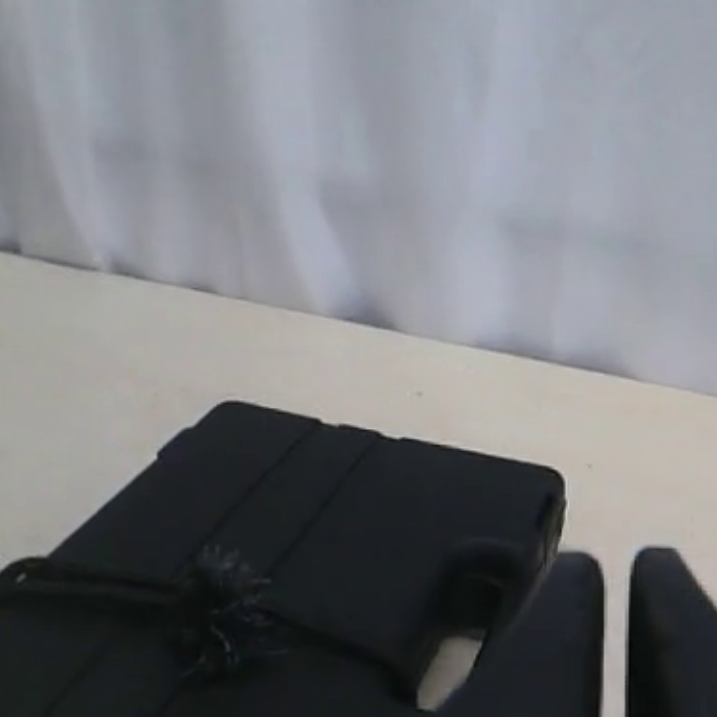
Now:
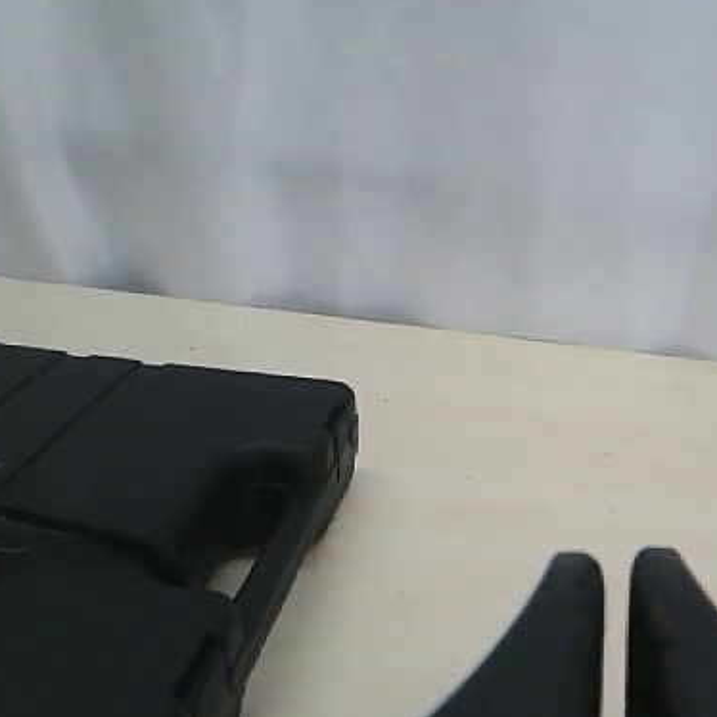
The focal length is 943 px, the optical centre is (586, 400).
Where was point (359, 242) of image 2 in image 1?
[574, 294]
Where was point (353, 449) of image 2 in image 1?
[559, 535]
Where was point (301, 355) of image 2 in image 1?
[514, 405]
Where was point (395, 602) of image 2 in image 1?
hidden
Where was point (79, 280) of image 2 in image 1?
[325, 311]
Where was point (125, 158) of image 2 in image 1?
[373, 206]
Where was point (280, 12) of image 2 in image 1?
[523, 82]
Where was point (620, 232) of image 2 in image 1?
out of view
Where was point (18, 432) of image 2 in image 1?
[280, 514]
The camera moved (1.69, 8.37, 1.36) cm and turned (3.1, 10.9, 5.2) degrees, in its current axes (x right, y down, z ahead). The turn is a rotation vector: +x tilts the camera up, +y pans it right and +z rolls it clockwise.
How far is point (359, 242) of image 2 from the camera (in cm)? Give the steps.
Same point in image 1: (574, 294)
Lens distortion: small
Corrected for the turn = (574, 294) rotated by (-3.1, -10.9, -5.2) degrees = (385, 354)
Shift in y = 354 - 242 = 112 px
Pixels from centre = 354 - 400 = -46 px
Depth = (focal length × move down - pixels from centre × move ahead) / shift = (943 × 8.37 - (-46) × 1.36) / 112 = (7892.91 - (-62.56)) / 112 = 7955.47 / 112 = 71.0 cm
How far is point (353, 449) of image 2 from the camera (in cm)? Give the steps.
Same point in image 1: (559, 535)
Lens distortion: small
Corrected for the turn = (559, 535) rotated by (-3.1, -10.9, -5.2) degrees = (391, 602)
Shift in y = 602 - 449 = 153 px
Pixels from centre = 602 - 400 = 202 px
Depth = (focal length × move down - pixels from centre × move ahead) / shift = (943 × 8.37 - 202 × 1.36) / 153 = (7892.91 - 274.72) / 153 = 7618.19 / 153 = 49.8 cm
